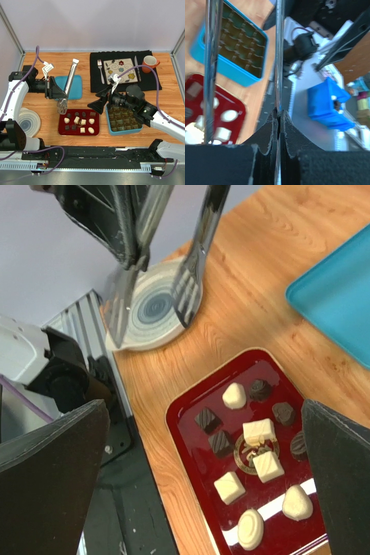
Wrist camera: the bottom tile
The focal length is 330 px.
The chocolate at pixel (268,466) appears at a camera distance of 0.354 m.
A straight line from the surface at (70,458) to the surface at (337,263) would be 0.468 m long.
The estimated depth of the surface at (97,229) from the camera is 0.229 m.
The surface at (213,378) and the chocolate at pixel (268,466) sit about 0.147 m from each other.
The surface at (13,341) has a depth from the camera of 0.384 m.
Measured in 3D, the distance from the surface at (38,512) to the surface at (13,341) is 0.339 m.
